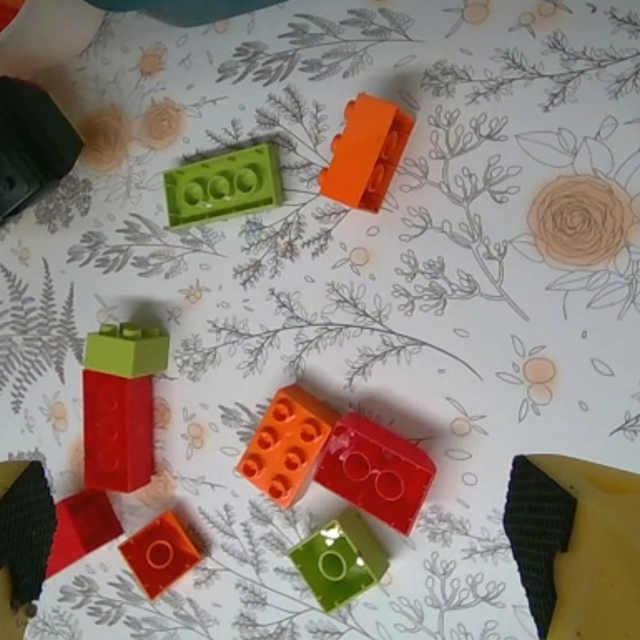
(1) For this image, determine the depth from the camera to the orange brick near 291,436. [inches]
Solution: Close to 11.9 inches.
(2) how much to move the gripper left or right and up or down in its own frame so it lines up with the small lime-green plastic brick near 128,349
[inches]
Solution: It's 2.9 inches left and 4.7 inches down.
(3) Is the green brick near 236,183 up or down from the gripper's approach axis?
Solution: It's down.
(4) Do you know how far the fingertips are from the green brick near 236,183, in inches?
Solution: 9.7 inches, roughly.
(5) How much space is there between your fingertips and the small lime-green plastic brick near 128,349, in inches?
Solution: I estimate 9.9 inches.
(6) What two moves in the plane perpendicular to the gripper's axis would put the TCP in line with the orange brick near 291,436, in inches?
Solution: Move 0.4 inches right and 5.5 inches down.
